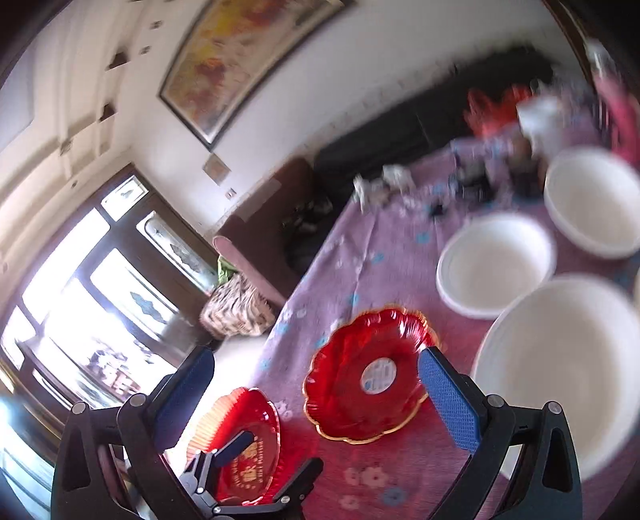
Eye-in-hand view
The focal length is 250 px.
how far away is the surface at (x=144, y=183) from the camera in this shot
A: 5.9 feet
B: 8.8 feet
C: 13.0 feet
Answer: B
Give me the depth of the surface at (x=291, y=179).
A: 5.5 feet
B: 2.5 feet
C: 11.7 feet
Answer: A
How far from the camera would you say the surface at (x=290, y=72) is?
A: 8.1 feet
B: 4.3 feet
C: 28.7 feet
D: 15.2 feet
Answer: B
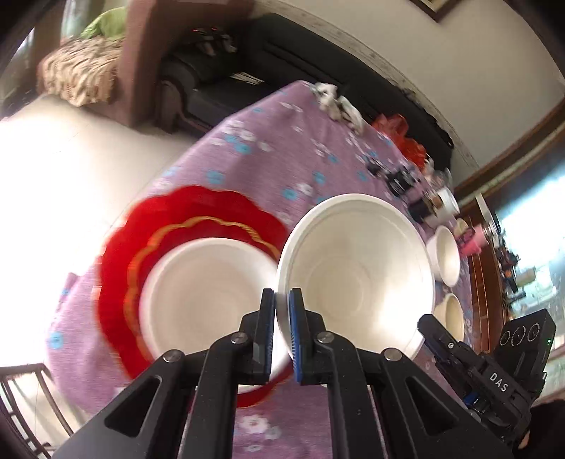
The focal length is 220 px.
how far away is the surface at (x=152, y=109) from the camera in this shot
A: 3.4 feet
B: 1.8 feet
Answer: A
Give me the depth of the surface at (x=119, y=268).
A: 0.8 feet
B: 1.4 feet
C: 2.4 feet
D: 0.5 feet
Answer: D
How far from the camera would you say the surface at (x=464, y=188) is?
A: 34.1 feet
B: 8.6 feet
C: 17.2 feet
D: 4.3 feet
Answer: D
